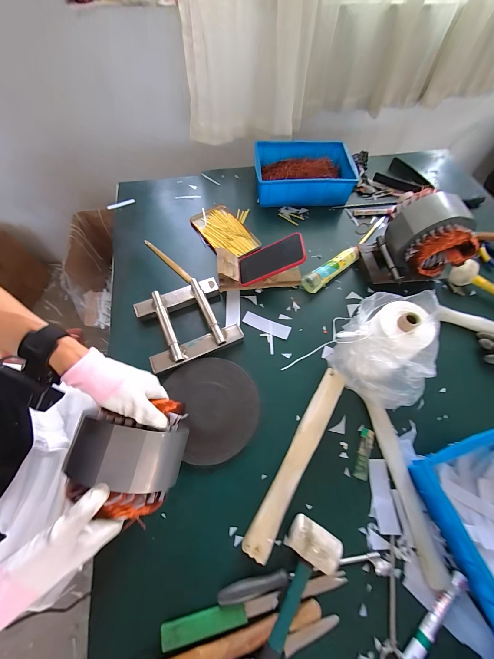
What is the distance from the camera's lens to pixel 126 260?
0.659 m

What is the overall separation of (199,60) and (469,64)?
3.573ft

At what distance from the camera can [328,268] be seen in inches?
24.91

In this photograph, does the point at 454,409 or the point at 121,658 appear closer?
the point at 121,658

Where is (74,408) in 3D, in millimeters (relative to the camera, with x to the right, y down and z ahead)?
(-317, 145, 476)

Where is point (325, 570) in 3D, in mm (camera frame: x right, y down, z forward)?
(113, 344, 368)

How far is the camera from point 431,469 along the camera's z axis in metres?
0.407

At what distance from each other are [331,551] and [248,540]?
12.2cm

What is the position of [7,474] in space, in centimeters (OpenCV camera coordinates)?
(-28.3, 17.1, 30.5)

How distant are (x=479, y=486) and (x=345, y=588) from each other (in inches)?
10.69

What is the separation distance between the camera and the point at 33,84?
1.151m

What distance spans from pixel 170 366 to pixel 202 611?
1.227ft

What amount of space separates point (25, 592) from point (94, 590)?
0.212 m

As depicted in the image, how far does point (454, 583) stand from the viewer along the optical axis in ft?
1.254

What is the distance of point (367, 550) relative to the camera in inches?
15.96

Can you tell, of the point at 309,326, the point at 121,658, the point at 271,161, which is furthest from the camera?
the point at 271,161

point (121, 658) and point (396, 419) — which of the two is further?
point (396, 419)

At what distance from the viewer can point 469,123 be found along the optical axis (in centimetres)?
121.0

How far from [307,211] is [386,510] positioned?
2.430 ft

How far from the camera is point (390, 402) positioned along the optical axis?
1.512 feet

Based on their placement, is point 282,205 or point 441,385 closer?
point 441,385

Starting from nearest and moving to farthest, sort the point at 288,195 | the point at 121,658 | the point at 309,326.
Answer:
the point at 121,658 → the point at 309,326 → the point at 288,195

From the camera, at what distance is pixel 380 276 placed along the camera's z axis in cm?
62.8
